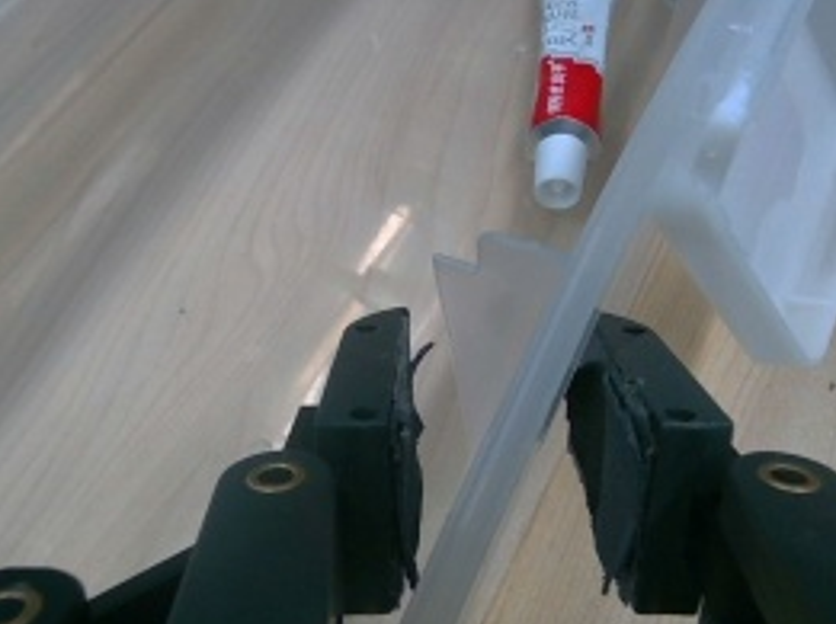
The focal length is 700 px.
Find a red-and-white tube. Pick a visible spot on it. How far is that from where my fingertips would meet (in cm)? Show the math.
Where the fingertips would meet: pixel (507, 393), depth ≈ 11.2 cm
Red-and-white tube: pixel (565, 123), depth ≈ 19.4 cm
Forward = object depth - fingertip depth = 19.4 - 11.2 = 8.2 cm
Right of the fingertips ≈ 2.4 cm
Down from the fingertips ≈ -7.4 cm
Straight-line distance = √(forward² + right² + down²) = √(8.2² + 2.4² + (-7.4)²) = 11.3 cm
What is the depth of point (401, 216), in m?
0.212
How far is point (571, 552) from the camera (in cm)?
16.5
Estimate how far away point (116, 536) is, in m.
0.175
